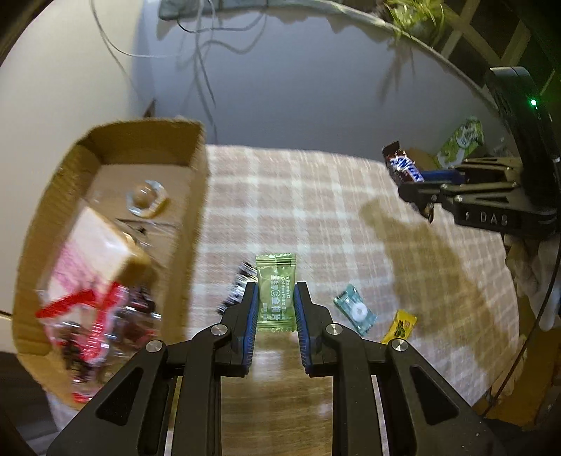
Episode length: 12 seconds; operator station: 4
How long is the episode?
The episode is 12 seconds long.
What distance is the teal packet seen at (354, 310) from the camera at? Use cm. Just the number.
18.2
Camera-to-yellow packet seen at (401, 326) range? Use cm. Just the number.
17.9
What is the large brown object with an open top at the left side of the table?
It is an open container, like a box or bin, with various items inside.
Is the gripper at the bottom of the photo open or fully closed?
It is partly open, with a green packet between its fingers.
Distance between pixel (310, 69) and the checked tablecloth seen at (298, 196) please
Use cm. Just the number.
47.5
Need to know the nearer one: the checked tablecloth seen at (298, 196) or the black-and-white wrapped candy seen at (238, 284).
black-and-white wrapped candy
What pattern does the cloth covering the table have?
A pale checked pattern
